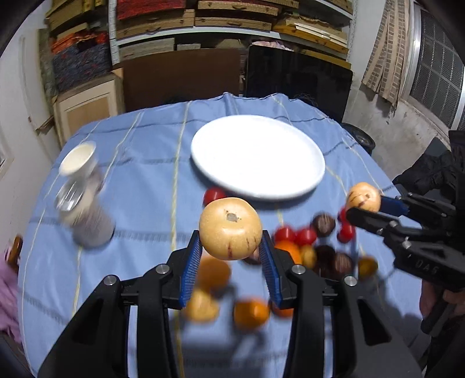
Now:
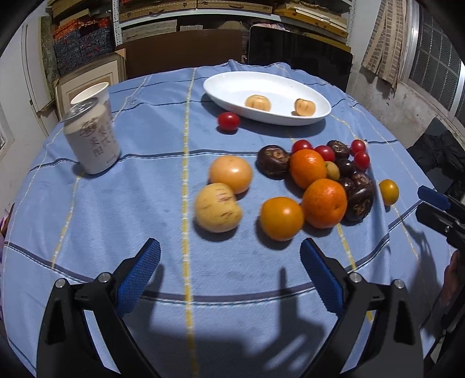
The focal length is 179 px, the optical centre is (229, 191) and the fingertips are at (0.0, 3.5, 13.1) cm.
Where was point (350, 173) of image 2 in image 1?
[329, 255]
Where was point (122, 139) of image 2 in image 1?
[114, 210]
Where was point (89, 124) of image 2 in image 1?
[81, 219]
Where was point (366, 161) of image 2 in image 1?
[349, 238]
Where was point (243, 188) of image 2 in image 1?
[223, 287]
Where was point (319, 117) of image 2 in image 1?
[309, 188]
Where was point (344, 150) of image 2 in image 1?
[328, 226]
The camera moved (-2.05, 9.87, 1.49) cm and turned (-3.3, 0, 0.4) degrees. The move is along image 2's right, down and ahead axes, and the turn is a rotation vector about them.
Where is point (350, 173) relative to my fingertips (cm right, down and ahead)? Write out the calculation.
Same point in image 1: (329, 255)
Lens distortion: too large to triangulate
Depth by eye ≈ 19.3 cm
Right of the camera ≈ 15.7 cm
Down from the camera ≈ -2.4 cm
From the fingertips = (right, down, depth) - fingertips = (15.7, -2.4, 19.3) - (0.0, 3.5, 13.1) = (15.7, -5.9, 6.2) cm
Between the fingers? no
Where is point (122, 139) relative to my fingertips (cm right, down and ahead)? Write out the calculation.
Same point in image 1: (114, 210)
Lens distortion: too large to triangulate
Depth by eye ≈ 23.6 cm
Right of the camera ≈ -16.8 cm
Down from the camera ≈ -8.2 cm
From the fingertips = (right, down, depth) - fingertips = (-16.8, -8.2, 23.6) - (0.0, 3.5, 13.1) = (-16.8, -11.7, 10.5) cm
Between the fingers? no
